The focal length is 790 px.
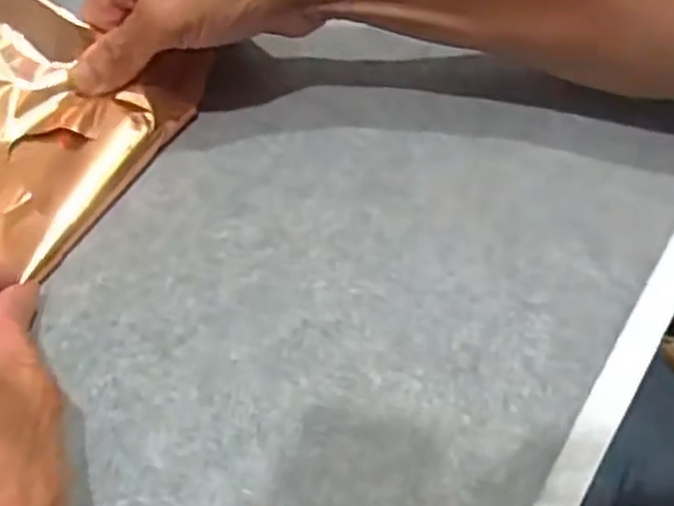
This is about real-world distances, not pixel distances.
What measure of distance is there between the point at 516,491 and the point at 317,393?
8.0 centimetres

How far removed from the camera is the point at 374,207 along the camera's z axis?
0.37 m

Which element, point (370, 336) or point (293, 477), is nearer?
point (293, 477)

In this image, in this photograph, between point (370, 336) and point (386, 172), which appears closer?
point (370, 336)

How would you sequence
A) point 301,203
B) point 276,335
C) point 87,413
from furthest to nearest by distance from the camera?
point 301,203
point 276,335
point 87,413

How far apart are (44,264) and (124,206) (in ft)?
0.14

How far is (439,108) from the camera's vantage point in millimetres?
410

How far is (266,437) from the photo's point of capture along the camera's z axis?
30.4 cm

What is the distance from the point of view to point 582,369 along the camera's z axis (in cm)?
33.8

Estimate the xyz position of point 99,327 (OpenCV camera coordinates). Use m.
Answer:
(-0.097, 0.030, 0.317)

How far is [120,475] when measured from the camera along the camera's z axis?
0.940 feet

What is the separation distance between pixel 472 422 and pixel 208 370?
0.10 m

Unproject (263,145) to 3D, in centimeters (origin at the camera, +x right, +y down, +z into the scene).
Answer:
(-3.5, -5.2, 38.0)

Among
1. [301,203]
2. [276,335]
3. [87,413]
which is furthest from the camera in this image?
[301,203]

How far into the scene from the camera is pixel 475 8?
35.3 centimetres

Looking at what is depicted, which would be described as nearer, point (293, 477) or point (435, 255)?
point (293, 477)

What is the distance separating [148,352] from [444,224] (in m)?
0.14

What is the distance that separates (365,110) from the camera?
0.40m

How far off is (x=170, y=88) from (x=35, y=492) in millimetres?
210

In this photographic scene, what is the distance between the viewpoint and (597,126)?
420mm

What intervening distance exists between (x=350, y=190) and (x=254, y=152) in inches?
1.92

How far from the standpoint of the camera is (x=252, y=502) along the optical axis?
290 mm

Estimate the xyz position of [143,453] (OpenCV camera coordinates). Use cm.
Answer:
(-7.2, 7.4, 29.2)
